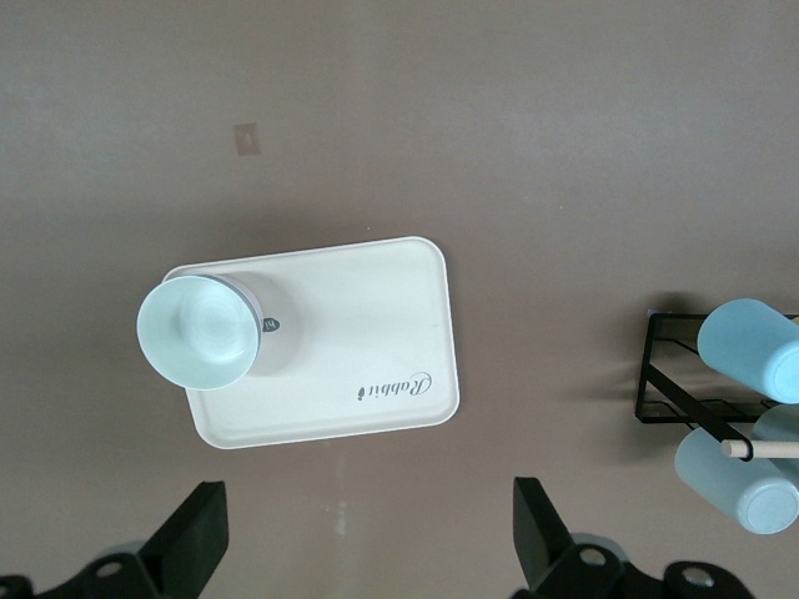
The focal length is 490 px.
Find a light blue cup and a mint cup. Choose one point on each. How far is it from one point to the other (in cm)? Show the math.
Light blue cup: pixel (747, 342), depth ~ 40.8 cm
Mint cup: pixel (197, 323), depth ~ 51.7 cm
Difference in the image plane ~ 51.3 cm
Depth difference = 51.7 - 40.8 = 10.9 cm
Straight-line distance = sqrt(difference in the image plane**2 + depth difference**2) = sqrt(51.3**2 + 10.9**2) = 52.4 cm
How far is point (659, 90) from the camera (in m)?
0.47
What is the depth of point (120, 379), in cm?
55.1
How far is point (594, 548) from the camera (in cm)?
10.6
